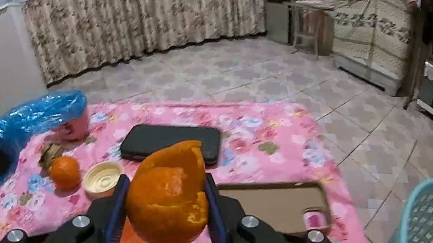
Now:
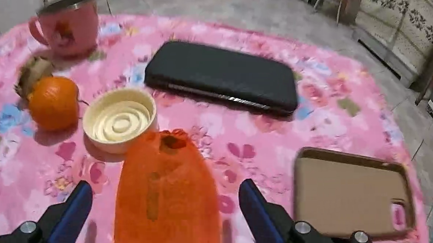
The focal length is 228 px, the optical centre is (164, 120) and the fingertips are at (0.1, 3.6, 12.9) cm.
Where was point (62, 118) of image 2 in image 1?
[70, 181]
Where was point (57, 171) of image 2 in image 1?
[69, 211]
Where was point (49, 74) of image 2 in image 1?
[60, 154]
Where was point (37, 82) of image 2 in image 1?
[53, 159]
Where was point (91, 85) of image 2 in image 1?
[87, 160]
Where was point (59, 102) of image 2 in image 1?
[68, 171]
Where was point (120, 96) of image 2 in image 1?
[104, 166]
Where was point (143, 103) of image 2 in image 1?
[118, 169]
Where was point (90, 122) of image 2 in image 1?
[87, 182]
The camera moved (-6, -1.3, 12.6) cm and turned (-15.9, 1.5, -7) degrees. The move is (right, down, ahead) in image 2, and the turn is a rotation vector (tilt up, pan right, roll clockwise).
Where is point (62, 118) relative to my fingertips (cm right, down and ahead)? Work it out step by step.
In image 1: (70, 181)
Lens distortion: too large to triangulate
Depth ≈ 17.4 cm
Right of the camera ≈ -8.4 cm
Down from the camera ≈ -0.2 cm
Offset = (right, down, depth) - fingertips = (-8.4, -0.2, 17.4) - (0.1, 3.6, 12.9) = (-8.5, -3.8, 4.5) cm
Is that point where the fingertips would close? no
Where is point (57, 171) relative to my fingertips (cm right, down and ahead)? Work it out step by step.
In image 1: (69, 211)
Lens distortion: too large to triangulate
Depth ≈ 16.2 cm
Right of the camera ≈ -8.4 cm
Down from the camera ≈ 4.1 cm
Offset = (right, down, depth) - fingertips = (-8.4, 4.1, 16.2) - (0.1, 3.6, 12.9) = (-8.5, 0.5, 3.3) cm
Is that point where the fingertips would close? no
